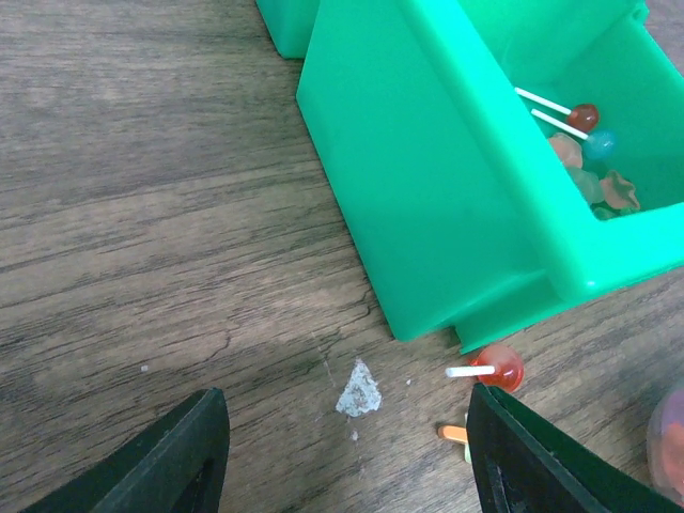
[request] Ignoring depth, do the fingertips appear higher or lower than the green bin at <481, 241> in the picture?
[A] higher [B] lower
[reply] [B] lower
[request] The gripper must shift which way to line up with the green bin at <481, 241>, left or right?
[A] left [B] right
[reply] [B] right
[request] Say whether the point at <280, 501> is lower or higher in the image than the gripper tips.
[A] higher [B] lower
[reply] [B] lower
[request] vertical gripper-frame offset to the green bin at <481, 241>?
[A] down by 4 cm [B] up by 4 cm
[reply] [B] up by 4 cm
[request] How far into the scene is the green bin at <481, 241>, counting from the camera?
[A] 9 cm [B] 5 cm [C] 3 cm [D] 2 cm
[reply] [A] 9 cm
